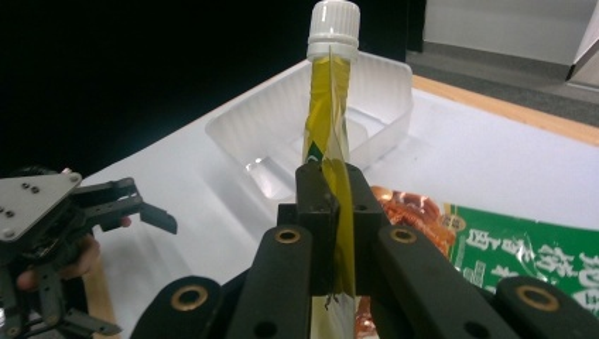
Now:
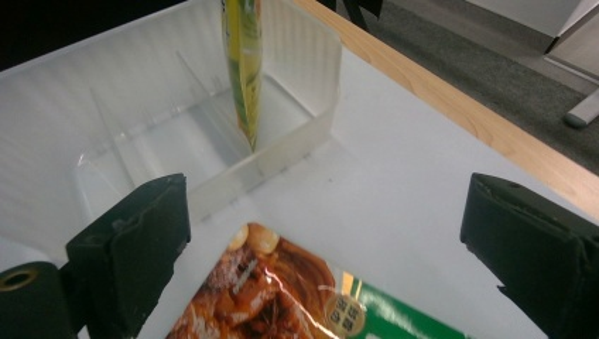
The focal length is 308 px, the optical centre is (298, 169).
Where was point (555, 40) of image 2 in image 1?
[572, 67]
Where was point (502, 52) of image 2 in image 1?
[523, 86]
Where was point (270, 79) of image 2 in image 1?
[352, 109]
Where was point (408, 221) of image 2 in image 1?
[478, 171]
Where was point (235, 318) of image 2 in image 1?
hidden
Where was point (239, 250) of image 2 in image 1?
hidden
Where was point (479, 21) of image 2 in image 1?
[495, 64]
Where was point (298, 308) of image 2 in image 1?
[420, 222]
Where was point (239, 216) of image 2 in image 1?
hidden
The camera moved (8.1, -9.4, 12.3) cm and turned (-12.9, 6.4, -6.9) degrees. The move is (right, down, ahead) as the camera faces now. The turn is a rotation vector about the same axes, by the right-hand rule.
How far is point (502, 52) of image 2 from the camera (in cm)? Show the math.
In image 1: (523, 86)
Lens distortion: small
With the camera's turn undone = (523, 86) rotated by (12.9, -6.4, 6.9) degrees = (501, 42)
Shift in y = 42 - 52 = -10 px
Pixels from centre = 42 - 169 = -127 px
Depth = (focal length × move down - pixels from centre × move ahead) / shift = (308 × (-9.4) - (-127) × 12.3) / (-10) = (-2895.2 - (-1562.1)) / (-10) = -1333.1 / (-10) = 133.3 cm
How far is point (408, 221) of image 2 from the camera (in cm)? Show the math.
In image 1: (478, 171)
Lens distortion: small
With the camera's turn undone = (478, 171) rotated by (12.9, -6.4, 6.9) degrees = (440, 122)
Shift in y = 122 - 221 = -99 px
Pixels from centre = 122 - 169 = -47 px
Depth = (focal length × move down - pixels from centre × move ahead) / shift = (308 × (-9.4) - (-47) × 12.3) / (-99) = (-2895.2 - (-578.1)) / (-99) = -2317.1 / (-99) = 23.4 cm
